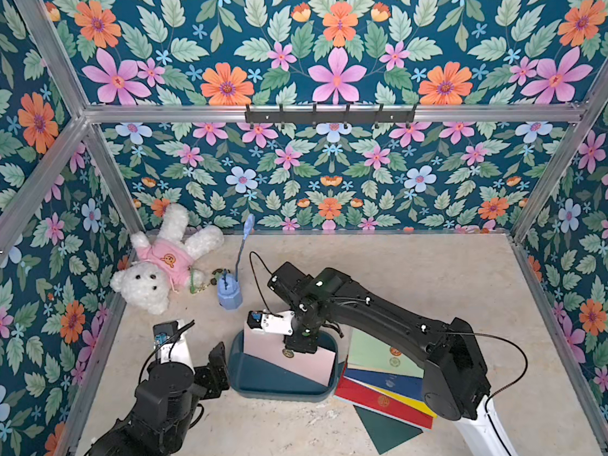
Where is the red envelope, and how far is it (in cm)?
(350, 391), 91.6 cm
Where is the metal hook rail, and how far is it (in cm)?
(346, 116), 93.2 cm
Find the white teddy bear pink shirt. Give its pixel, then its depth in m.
(163, 266), 1.042 m
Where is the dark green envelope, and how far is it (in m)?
(384, 432), 0.856 m
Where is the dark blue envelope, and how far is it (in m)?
(415, 386), 0.912 m
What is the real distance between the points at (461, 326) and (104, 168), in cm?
96.2
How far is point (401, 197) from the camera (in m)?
1.168
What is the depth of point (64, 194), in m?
0.926
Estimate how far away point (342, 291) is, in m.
0.650
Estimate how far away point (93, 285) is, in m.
1.042
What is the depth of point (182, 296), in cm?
107.5
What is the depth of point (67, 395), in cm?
92.8
